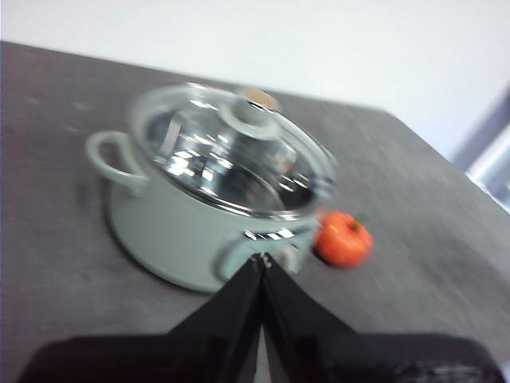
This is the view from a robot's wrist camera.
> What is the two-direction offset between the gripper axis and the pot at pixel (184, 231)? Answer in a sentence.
In gripper coordinates, pointing the fingers straight at the pot at pixel (184, 231) calls for a shift of 2.8 inches left and 3.2 inches down.
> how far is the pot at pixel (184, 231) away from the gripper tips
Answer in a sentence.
The separation between the fingertips and the pot at pixel (184, 231) measures 8.6 inches.
